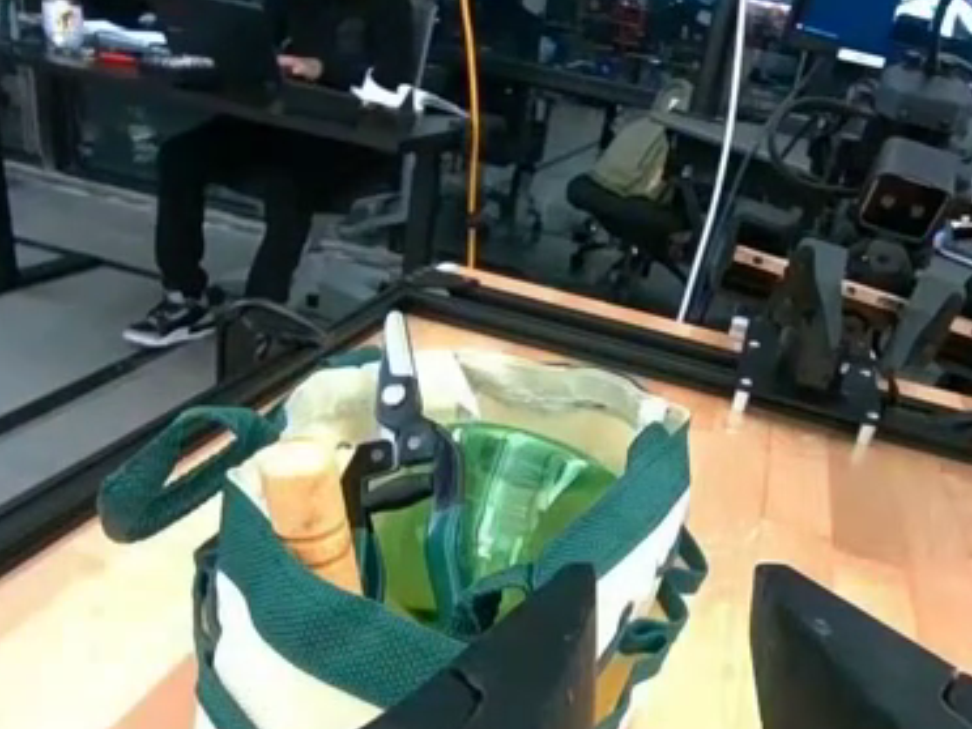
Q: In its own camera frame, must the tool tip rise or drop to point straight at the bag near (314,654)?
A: down
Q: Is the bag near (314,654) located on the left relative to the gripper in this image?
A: yes
